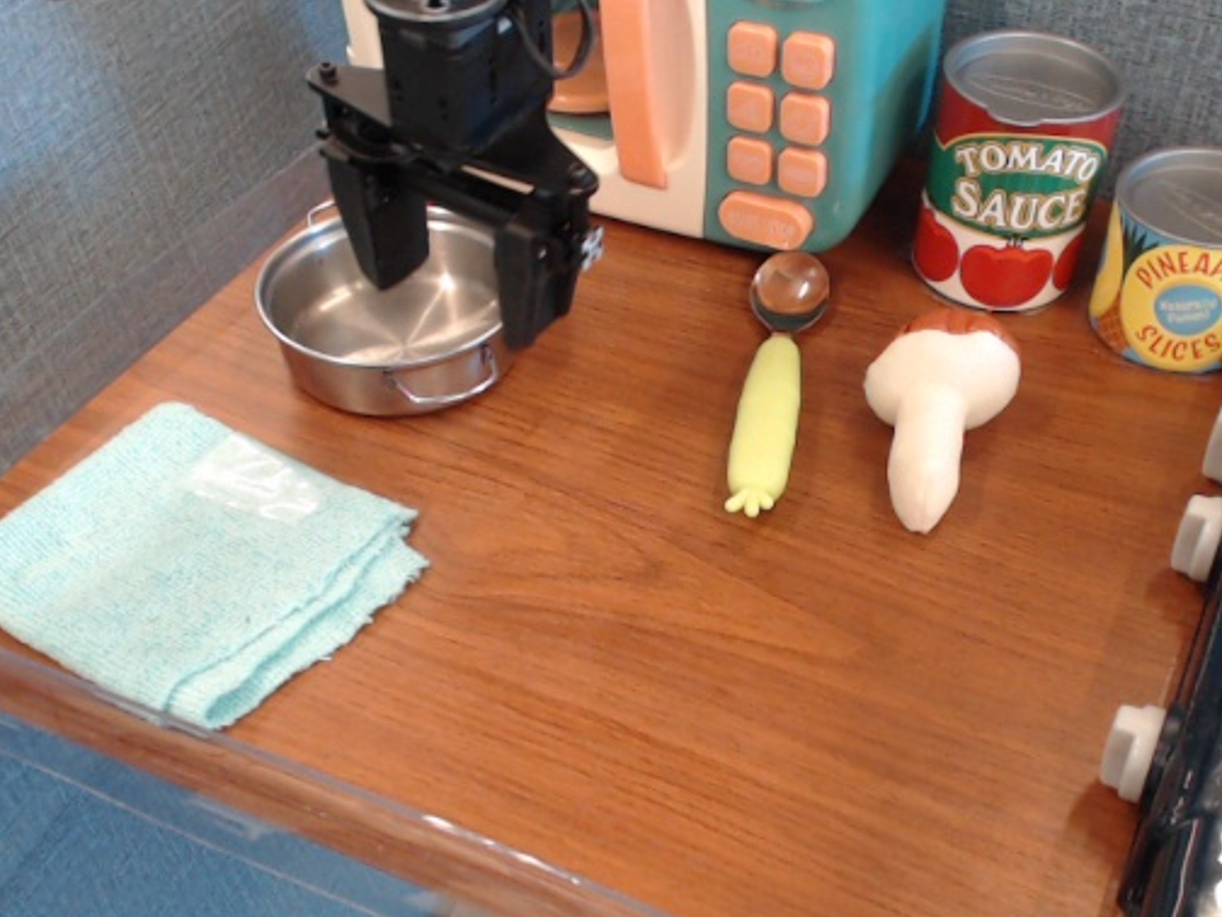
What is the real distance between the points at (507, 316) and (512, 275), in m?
0.02
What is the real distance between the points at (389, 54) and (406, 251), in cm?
8.5
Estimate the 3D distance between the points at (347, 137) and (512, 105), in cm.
5.7
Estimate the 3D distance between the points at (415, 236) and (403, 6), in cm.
10.8
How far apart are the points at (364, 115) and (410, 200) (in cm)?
4.3
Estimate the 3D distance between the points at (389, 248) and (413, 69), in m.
0.08
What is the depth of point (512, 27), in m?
0.42
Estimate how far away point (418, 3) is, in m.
0.40
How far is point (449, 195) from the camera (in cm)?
45.1
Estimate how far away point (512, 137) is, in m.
0.44
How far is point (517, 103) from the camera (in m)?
0.44
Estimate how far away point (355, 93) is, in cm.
44.9
